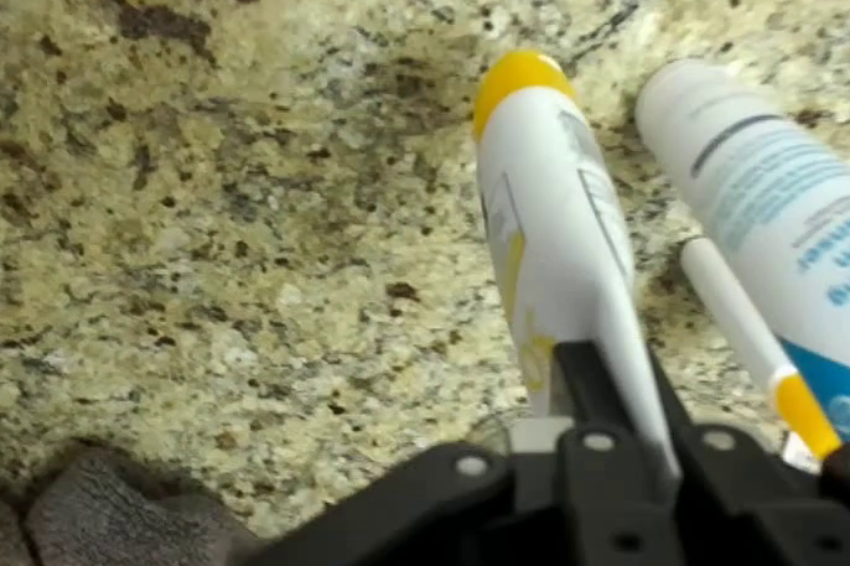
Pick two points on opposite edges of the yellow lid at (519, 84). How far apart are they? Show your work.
Physical span: about 2.4 cm
Edge pixels: (475, 104), (559, 68)
Span in pixels = sqrt((559 - 475)^2 + (104 - 68)^2) = 91 px
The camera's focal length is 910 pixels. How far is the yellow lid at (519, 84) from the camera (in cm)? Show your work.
Distance from the camera = focal length * physical span / span in pixels = 910 * 2.4 / 91 = 24.0 cm
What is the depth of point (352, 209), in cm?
33.2
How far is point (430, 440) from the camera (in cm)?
40.8
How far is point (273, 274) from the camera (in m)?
0.34
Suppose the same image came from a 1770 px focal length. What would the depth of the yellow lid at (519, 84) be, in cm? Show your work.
Distance from the camera = focal length * physical span / span in pixels = 1770 * 2.4 / 91 = 46.7 cm
